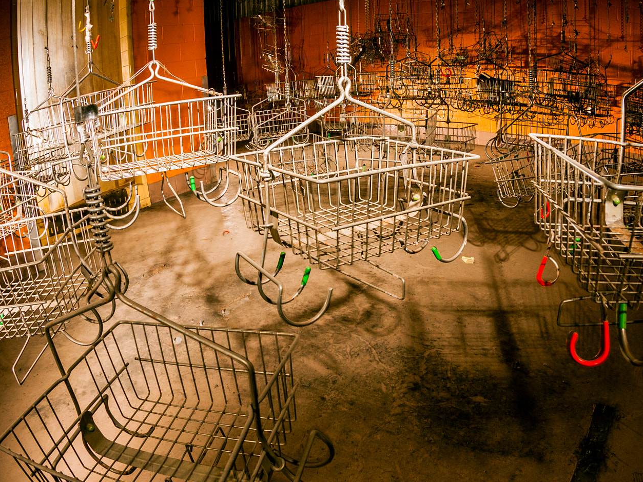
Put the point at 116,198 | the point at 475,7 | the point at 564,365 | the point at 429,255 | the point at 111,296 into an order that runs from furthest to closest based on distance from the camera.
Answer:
the point at 475,7, the point at 116,198, the point at 429,255, the point at 564,365, the point at 111,296

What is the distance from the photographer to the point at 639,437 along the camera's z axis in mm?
2417

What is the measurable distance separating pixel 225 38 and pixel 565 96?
811cm

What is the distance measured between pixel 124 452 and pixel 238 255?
4.93ft

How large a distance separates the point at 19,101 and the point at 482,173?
545 centimetres

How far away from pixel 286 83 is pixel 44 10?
416 centimetres

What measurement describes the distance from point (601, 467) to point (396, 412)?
40.0 inches

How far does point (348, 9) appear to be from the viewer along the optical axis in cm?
1027

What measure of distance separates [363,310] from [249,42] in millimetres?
9538

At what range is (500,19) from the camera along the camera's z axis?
27.3 feet

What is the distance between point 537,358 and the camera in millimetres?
3064

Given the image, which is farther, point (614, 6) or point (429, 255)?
point (614, 6)

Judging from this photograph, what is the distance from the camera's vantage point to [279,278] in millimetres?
4432

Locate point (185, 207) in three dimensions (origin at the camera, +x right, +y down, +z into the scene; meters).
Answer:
(-1.61, -0.38, 6.57)

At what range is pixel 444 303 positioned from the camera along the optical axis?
3807 mm

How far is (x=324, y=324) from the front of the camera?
12.0ft

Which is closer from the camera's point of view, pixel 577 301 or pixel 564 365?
pixel 564 365

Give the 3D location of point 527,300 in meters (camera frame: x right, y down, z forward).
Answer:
(1.51, 0.43, 3.74)

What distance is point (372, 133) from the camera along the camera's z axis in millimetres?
9408

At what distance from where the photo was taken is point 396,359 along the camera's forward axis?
3.20 metres

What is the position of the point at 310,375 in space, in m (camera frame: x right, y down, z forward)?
(-0.06, 0.80, 3.11)

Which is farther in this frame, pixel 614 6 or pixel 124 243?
pixel 614 6

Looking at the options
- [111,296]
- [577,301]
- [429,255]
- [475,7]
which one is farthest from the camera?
[475,7]
